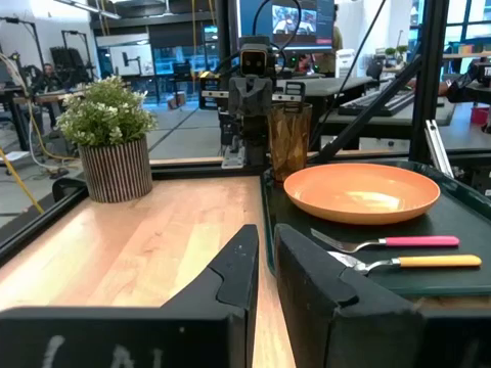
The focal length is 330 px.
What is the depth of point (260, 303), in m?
0.351
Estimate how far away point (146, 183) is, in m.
0.686
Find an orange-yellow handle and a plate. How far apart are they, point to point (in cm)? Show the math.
Orange-yellow handle: at (465, 260), depth: about 38.6 cm
Plate: at (350, 193), depth: about 60.6 cm
Difference across the image: about 9.7 cm
Depth difference = 60.6 - 38.6 = 22.0 cm
Straight-line distance = sqrt(difference across the image^2 + depth difference^2) = sqrt(9.7^2 + 22.0^2) = 24.0 cm
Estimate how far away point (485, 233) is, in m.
0.450
